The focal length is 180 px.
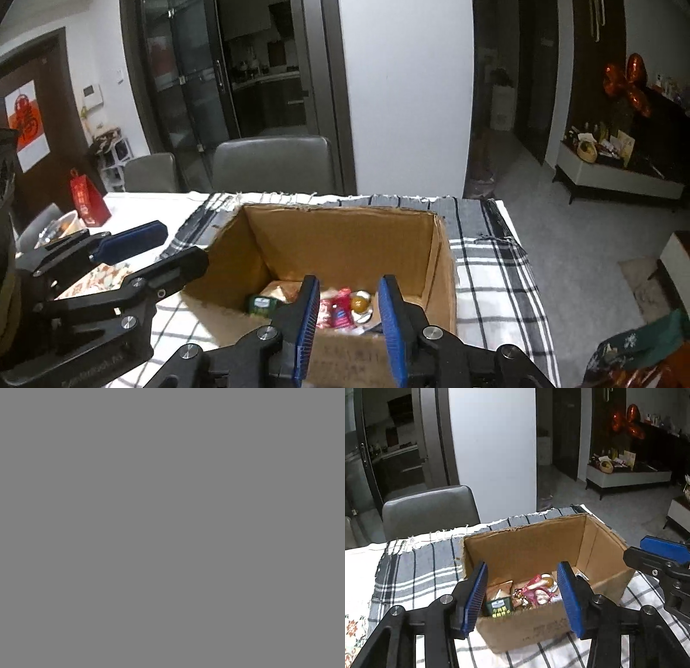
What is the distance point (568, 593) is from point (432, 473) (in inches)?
59.70

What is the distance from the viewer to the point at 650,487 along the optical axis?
252.0cm

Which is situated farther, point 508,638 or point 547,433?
point 547,433

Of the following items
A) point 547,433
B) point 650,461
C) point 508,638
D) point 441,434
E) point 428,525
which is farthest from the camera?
point 547,433

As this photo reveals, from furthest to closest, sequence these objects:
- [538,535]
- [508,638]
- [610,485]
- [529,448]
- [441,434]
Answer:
[610,485] > [529,448] > [441,434] > [538,535] > [508,638]

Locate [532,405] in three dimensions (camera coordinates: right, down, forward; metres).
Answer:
(0.104, -0.861, 1.036)

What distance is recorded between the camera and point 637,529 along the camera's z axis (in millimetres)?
1640

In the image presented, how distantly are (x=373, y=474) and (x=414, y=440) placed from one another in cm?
217.0

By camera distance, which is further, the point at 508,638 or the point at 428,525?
the point at 428,525

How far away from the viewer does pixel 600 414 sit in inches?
72.35

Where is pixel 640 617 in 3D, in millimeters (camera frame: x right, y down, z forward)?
(57, 43, 61)

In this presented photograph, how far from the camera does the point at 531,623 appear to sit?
192 millimetres

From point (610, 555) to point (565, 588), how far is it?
217mm

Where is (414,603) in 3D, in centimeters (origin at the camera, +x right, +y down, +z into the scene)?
(-23.4, 17.3, 33.0)

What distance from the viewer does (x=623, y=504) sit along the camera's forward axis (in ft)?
6.869

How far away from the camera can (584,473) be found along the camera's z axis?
2462 mm

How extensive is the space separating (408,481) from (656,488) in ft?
15.355

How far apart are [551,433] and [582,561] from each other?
11.175 feet

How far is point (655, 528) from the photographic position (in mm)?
1625

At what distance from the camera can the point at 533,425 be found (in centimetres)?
113.1

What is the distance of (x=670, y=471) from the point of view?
2.297 m

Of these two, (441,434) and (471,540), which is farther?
(441,434)

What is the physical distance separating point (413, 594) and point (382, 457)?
129.82 inches
